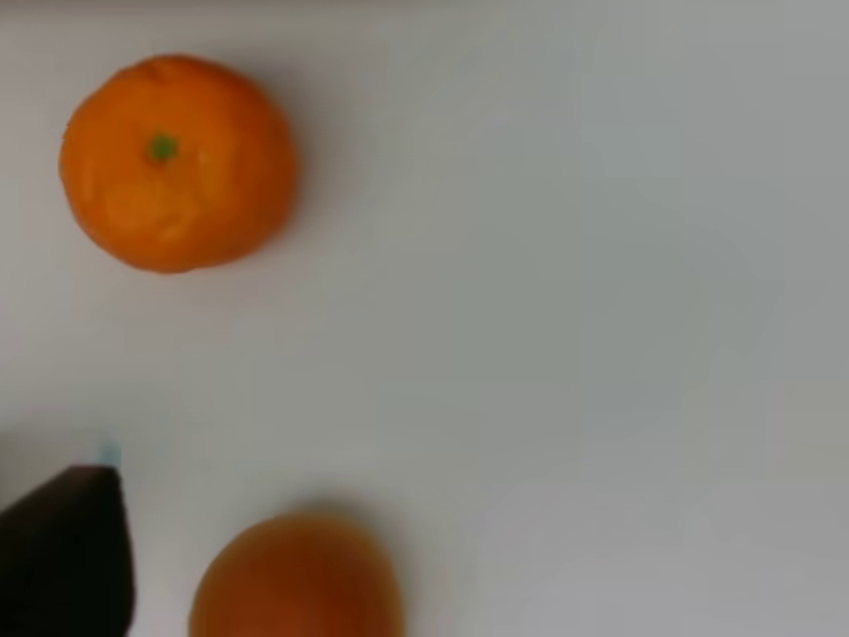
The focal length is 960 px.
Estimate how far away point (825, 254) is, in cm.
34.7
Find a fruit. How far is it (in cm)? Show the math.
Position in the image: (179, 157)
Edge pixels: (68, 200), (288, 127)
Apparent span = √((288 − 68)² + (200 − 127)²) = 232 px
True span ≈ 7.3 cm
Depth = focal length × true span / apparent span = 960 × 7.3 / 232 = 30.2 cm
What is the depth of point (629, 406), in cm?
34.0
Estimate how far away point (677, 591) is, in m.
0.331
